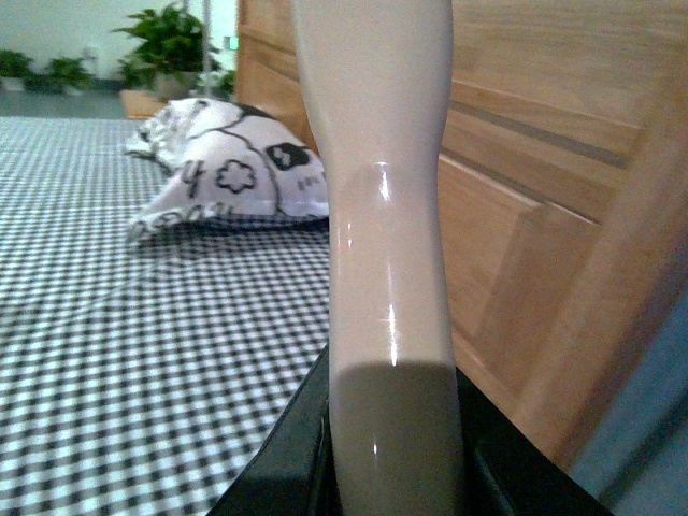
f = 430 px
From the viewpoint of this photo, pixel 388,283 is 7.8 cm away.
From the camera's viewpoint, the closer of pixel 155,393 and the brush at pixel 382,194 is the brush at pixel 382,194.
Seen from the camera, pixel 446,71 lies at a depth of 10.4 cm.
Of pixel 208,264 and pixel 284,359, the one nearer the lens is pixel 284,359.
As the crow flies, pixel 109,227 to the brush at pixel 382,194 is 85.6 cm.
In the depth comparison of pixel 51,266 and pixel 109,227, the closer one is pixel 51,266.
The actual distance between pixel 208,264 and pixel 51,266 is close to 23.9 cm.
